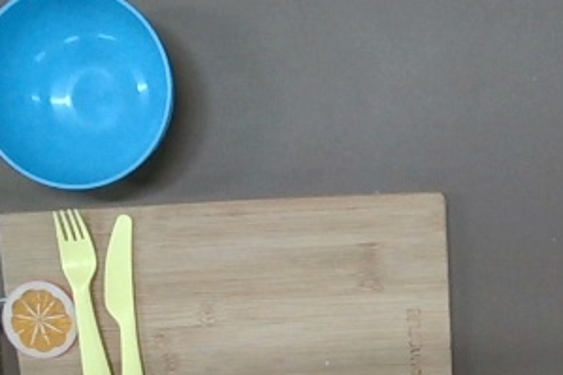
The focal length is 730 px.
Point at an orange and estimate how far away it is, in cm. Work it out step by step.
Position in the image: (40, 313)
Endpoints: (39, 281), (39, 357)
Size in the image = 357 − 281 = 76 px
True size ≈ 5.6 cm
Depth = focal length × true size ÷ size in the image = 730 × 5.6 ÷ 76 = 53.8 cm
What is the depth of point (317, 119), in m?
0.537
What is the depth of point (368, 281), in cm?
53.7
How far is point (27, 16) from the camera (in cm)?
48.9
